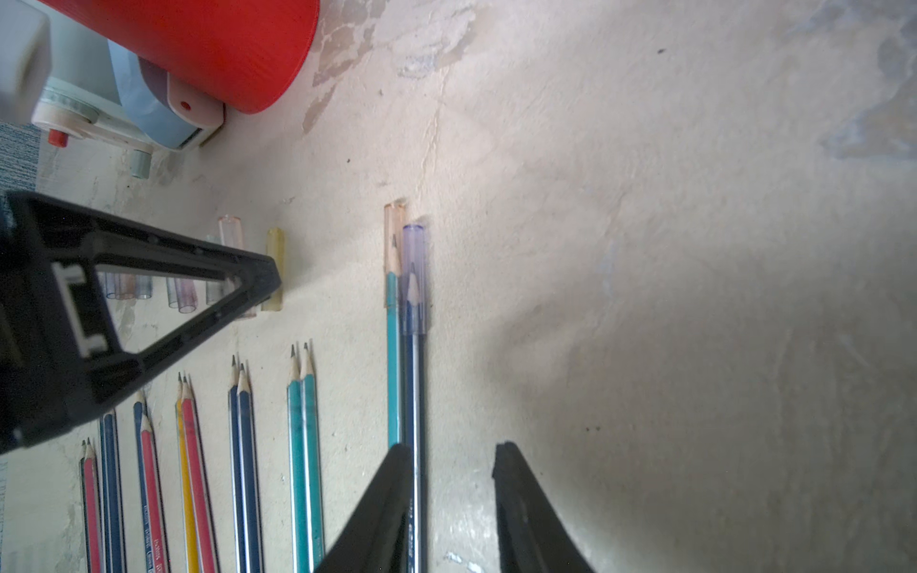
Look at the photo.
range to the teal pencil at (x=393, y=373) from gripper tips: 6.1 cm
the dark blue pencil at (x=414, y=397) left or right of hand: Left
the dark blue pencil at (x=414, y=397) offset from the fingertips along pointing direction: 4.6 cm
